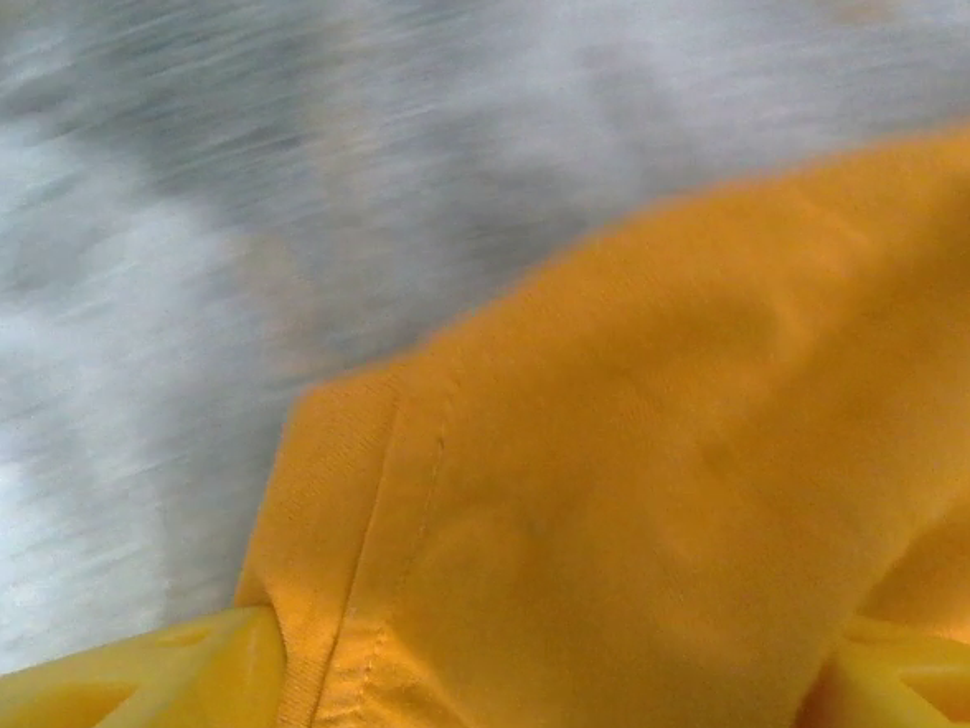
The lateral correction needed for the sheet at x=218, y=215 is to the left.
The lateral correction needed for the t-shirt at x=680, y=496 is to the right.
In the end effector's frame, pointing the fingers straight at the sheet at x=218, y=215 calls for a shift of 39 mm left and 57 mm up.
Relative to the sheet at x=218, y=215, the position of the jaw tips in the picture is lower.
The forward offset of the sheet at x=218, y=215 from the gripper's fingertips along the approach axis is 17 mm.
